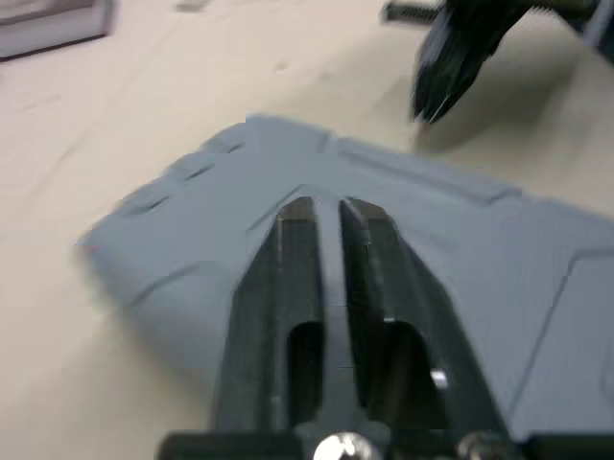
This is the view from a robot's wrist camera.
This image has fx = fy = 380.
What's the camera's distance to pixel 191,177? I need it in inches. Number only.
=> 6.3
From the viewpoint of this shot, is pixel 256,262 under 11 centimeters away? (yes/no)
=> yes
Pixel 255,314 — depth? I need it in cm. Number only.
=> 6.1
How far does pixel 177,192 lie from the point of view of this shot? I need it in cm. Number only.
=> 15.4
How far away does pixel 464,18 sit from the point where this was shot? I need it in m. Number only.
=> 0.185
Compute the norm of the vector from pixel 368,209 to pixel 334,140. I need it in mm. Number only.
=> 99
